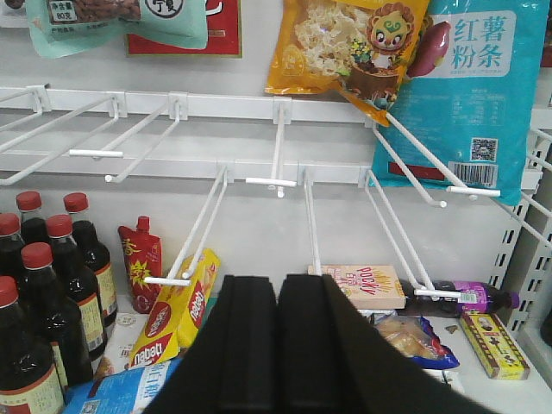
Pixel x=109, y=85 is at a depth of 614 millimetres.
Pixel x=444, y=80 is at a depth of 514 millimetres.
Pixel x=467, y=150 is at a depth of 534 millimetres.
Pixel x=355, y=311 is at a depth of 98 millimetres.
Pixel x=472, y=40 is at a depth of 492 millimetres.
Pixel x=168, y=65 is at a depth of 603 millimetres.
